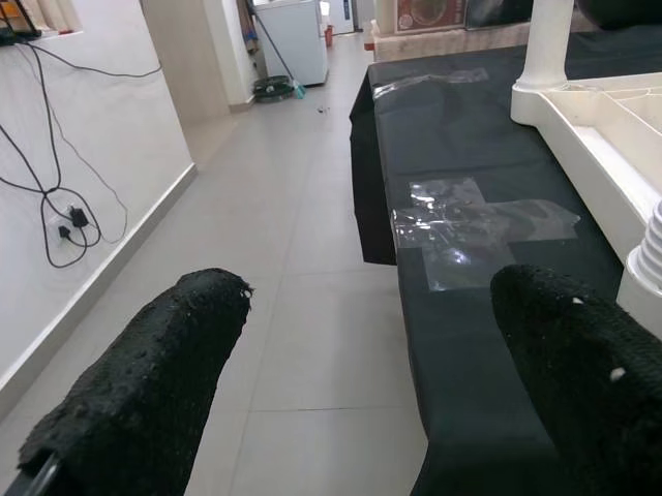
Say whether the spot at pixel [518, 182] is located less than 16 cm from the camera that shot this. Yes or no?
No.
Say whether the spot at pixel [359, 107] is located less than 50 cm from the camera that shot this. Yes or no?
No.
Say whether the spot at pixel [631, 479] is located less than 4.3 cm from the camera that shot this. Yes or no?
No.
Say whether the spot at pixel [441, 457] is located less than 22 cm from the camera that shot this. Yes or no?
Yes.
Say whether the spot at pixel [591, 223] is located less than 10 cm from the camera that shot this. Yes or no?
No.
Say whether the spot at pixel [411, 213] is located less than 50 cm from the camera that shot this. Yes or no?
Yes.
